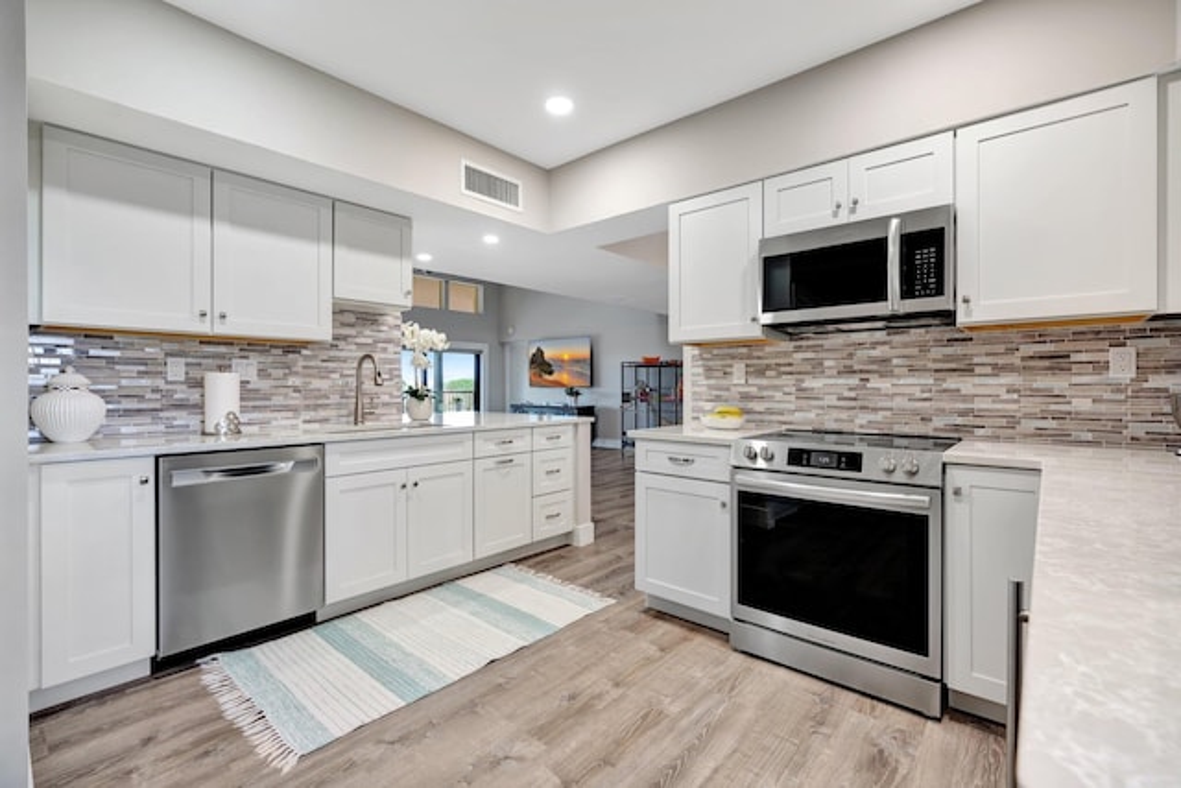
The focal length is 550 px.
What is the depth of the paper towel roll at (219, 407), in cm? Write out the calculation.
Edge pixels: (221, 371), (221, 435)
Real size ≈ 31.8 cm
Apparent size = 435 - 371 = 64 px
Distance = focal length × real size / apparent size = 550 × 31.8 / 64 = 273.3 cm
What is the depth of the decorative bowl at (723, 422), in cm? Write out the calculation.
Edge pixels: (701, 420), (744, 423)
Real size ≈ 22.1 cm
Apparent size = √((744 - 701)² + (423 - 420)²) = 43 px
Distance = focal length × real size / apparent size = 550 × 22.1 / 43 = 282.7 cm
